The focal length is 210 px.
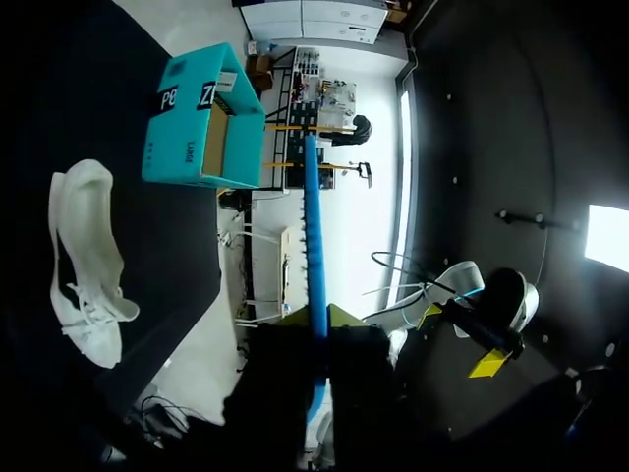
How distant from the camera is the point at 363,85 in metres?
3.03

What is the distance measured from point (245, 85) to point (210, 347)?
2442 mm

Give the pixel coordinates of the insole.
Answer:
[312,225]

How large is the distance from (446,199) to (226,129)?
3412 millimetres

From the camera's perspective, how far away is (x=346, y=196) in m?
3.21

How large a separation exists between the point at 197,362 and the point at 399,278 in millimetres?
3014

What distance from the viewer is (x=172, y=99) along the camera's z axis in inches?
10.18

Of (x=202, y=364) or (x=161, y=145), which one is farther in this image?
(x=202, y=364)

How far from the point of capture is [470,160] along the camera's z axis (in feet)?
7.96

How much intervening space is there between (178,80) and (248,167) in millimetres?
422

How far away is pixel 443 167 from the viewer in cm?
291.2

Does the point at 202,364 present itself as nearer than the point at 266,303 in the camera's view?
Yes

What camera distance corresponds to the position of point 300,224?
127.40 inches

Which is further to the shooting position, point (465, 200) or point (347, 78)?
point (347, 78)

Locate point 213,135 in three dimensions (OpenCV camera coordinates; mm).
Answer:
(-342, -311, 557)

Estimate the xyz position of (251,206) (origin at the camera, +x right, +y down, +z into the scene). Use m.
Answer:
(-1.099, -0.403, 3.199)

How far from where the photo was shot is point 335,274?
3.36 m

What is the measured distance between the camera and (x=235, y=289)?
2.81m
